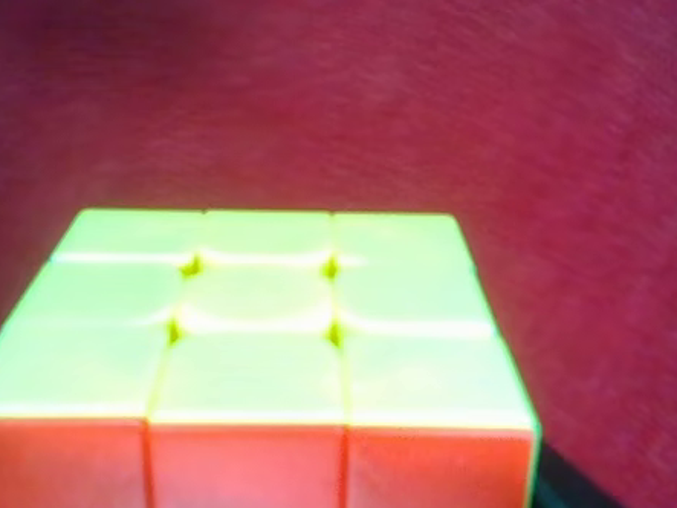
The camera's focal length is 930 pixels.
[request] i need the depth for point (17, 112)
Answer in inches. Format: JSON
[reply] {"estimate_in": 11}
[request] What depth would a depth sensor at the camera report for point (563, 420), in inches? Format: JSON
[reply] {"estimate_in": 12}
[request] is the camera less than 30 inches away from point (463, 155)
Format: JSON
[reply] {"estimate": true}
